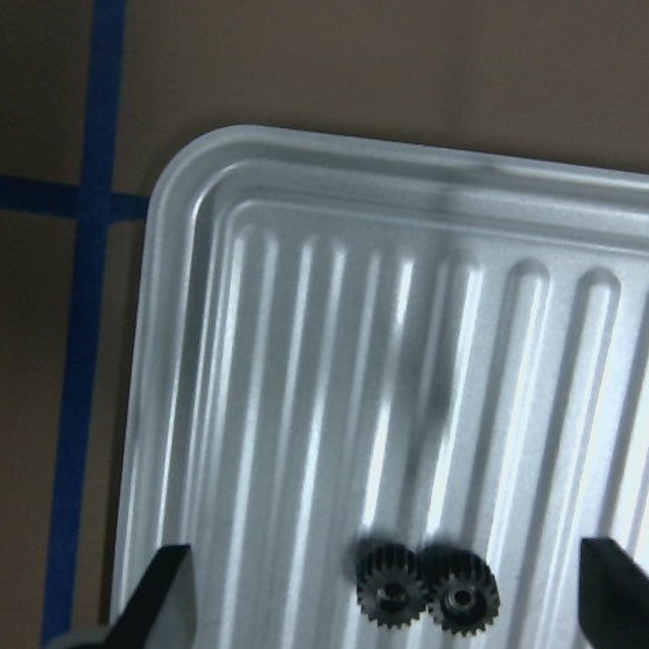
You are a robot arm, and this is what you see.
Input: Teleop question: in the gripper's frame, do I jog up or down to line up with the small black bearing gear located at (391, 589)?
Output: down
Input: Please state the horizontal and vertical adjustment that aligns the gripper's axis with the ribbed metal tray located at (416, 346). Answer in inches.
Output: 0.5 inches right, then 1.9 inches up
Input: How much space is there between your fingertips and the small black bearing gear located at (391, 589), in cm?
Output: 4.0 centimeters
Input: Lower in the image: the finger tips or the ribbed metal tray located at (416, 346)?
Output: the finger tips
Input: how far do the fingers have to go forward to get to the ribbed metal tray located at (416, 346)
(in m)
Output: 0.036 meters
